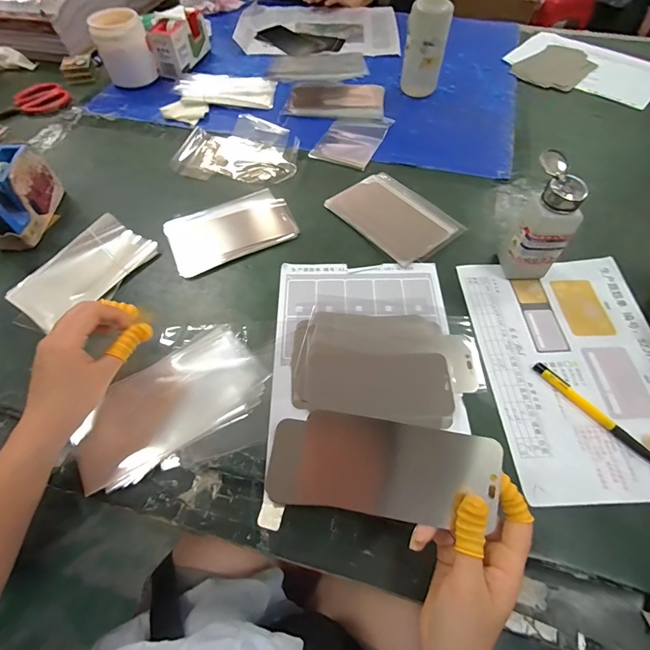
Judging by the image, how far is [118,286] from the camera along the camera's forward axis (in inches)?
18.94

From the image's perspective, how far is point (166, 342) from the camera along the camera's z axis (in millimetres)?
443

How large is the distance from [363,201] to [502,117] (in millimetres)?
355

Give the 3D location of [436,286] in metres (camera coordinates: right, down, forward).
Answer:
(0.146, -0.050, 0.480)

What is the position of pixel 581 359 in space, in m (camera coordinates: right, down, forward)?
(0.297, 0.040, 0.424)

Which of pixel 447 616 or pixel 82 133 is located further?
pixel 82 133

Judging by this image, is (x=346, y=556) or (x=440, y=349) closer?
(x=346, y=556)

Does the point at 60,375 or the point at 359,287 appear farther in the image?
the point at 359,287

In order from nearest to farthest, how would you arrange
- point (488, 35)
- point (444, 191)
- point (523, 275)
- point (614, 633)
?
point (614, 633)
point (523, 275)
point (444, 191)
point (488, 35)

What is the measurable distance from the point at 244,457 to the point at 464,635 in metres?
0.228

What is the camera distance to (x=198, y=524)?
350 mm

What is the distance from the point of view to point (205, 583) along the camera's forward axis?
436 millimetres

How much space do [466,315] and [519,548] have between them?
0.257m

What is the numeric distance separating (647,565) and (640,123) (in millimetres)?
722

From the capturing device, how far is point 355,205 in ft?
1.840

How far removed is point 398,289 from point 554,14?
214.3 centimetres

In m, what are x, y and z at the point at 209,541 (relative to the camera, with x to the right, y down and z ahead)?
(-0.170, 0.320, 0.542)

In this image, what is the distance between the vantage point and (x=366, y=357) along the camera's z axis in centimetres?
43.3

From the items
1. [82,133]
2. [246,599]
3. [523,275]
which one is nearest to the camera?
[246,599]

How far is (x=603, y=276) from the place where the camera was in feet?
1.582

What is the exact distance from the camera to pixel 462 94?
72.6 centimetres

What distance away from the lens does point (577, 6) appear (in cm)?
174.4

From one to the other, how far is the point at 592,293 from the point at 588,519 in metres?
0.278
